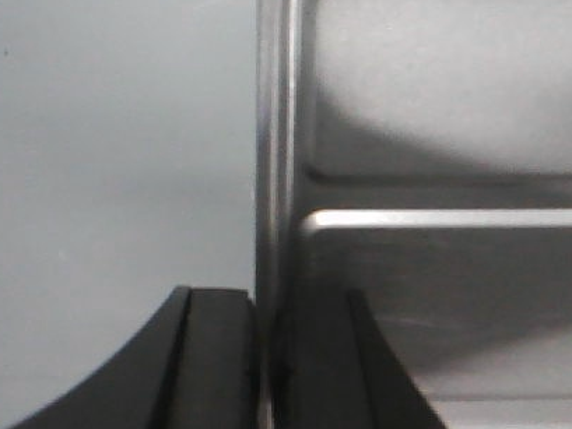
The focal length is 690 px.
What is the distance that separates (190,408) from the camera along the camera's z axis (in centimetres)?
8.4

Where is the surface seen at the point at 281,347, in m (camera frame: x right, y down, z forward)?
(-0.001, 0.020, 0.106)

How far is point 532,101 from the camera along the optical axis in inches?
5.13

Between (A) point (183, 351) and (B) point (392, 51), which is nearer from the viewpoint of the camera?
(A) point (183, 351)

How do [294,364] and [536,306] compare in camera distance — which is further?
[536,306]

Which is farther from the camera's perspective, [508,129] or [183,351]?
[508,129]

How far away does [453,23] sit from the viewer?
4.91 inches

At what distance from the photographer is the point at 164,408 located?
0.080 metres

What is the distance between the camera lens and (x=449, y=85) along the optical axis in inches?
4.99

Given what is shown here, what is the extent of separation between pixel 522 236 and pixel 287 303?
4.9cm

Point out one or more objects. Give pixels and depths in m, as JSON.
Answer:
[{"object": "tray", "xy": [495, 94], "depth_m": 0.129}]

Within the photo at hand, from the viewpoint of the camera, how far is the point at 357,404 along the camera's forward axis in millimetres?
84

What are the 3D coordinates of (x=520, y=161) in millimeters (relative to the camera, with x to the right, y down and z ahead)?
(44, -10, 132)

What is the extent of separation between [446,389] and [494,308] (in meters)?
0.019

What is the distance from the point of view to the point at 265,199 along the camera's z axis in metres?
0.123

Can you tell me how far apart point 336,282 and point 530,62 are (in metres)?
0.054

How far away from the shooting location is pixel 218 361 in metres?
0.095

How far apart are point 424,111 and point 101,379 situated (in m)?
0.076
